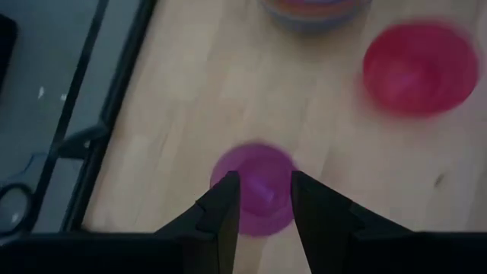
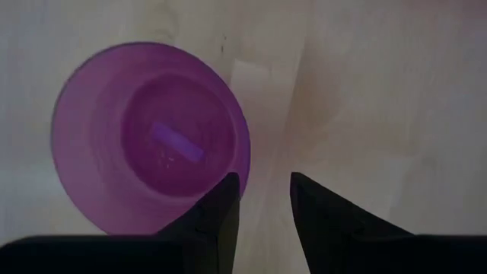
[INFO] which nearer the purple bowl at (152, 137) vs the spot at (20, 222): The purple bowl at (152, 137).
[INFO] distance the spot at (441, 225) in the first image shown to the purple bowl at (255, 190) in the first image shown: 0.24 m.
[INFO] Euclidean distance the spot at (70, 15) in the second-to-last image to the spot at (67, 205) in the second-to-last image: 1.55 m.
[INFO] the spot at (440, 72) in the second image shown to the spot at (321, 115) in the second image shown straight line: 0.08 m.
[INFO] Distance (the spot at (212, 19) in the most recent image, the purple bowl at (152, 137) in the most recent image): 0.09 m.
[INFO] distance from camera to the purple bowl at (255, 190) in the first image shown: 0.36 m.
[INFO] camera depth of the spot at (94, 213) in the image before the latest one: 0.42 m.
